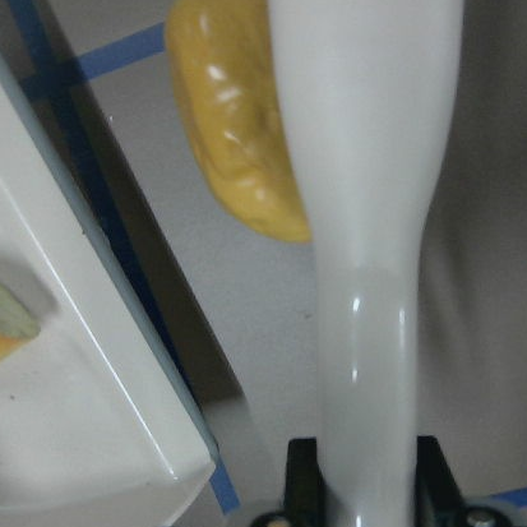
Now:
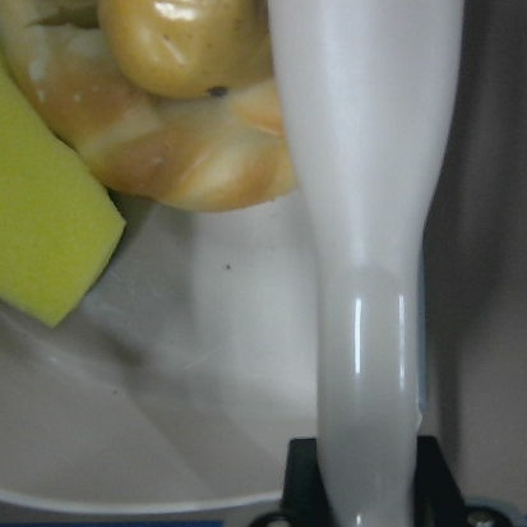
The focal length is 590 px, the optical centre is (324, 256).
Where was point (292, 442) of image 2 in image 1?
on the gripper
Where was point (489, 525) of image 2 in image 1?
on the gripper
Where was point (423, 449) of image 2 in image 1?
on the gripper
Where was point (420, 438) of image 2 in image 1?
on the gripper
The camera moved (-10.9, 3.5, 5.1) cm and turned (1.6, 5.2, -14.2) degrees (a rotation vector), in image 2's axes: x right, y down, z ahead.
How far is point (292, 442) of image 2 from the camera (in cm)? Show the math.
Match in image 1: it moves with the camera, so can't triangulate
Estimated depth: about 15.7 cm
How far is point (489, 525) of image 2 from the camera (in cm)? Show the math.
Match in image 1: it moves with the camera, so can't triangulate
Estimated depth: about 11.2 cm
